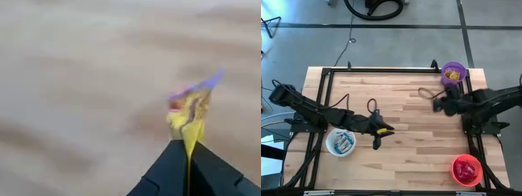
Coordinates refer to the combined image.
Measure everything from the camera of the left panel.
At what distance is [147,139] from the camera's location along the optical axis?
0.385 metres

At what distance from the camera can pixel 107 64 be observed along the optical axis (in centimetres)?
46.0

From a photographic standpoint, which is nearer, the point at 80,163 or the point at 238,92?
the point at 238,92

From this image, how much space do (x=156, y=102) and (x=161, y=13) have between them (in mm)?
146

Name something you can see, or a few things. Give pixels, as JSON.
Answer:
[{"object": "yellow wrapped candy", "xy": [188, 111]}]

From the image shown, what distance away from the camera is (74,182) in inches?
16.27

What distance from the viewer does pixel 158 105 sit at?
39.6cm

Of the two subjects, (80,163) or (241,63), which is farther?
(80,163)

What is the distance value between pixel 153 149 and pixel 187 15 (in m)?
0.201

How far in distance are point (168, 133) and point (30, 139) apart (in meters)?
0.231

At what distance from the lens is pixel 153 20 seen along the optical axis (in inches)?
17.68

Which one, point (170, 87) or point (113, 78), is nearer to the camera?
point (170, 87)

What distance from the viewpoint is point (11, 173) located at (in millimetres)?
470

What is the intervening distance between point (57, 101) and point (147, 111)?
16.2 centimetres

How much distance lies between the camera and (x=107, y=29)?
0.485m

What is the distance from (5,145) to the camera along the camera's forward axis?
1.626ft

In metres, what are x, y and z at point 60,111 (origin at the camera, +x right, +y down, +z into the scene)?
(-0.108, 0.022, 0.469)

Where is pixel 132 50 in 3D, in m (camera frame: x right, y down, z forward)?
(0.004, -0.072, 0.447)
